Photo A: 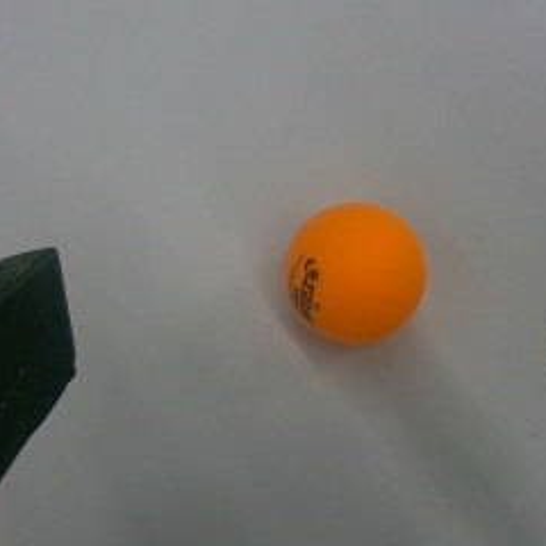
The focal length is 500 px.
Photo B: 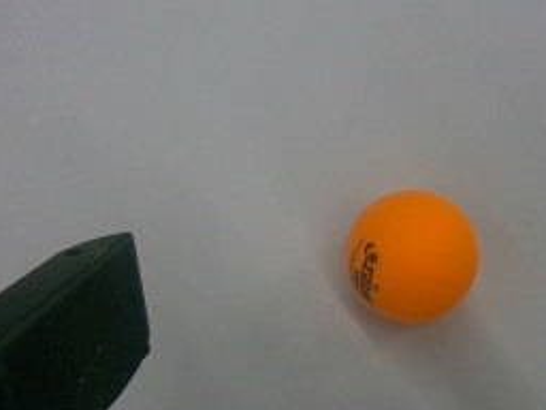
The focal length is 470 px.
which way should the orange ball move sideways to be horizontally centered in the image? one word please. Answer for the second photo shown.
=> left
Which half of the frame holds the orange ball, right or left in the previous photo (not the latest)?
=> right
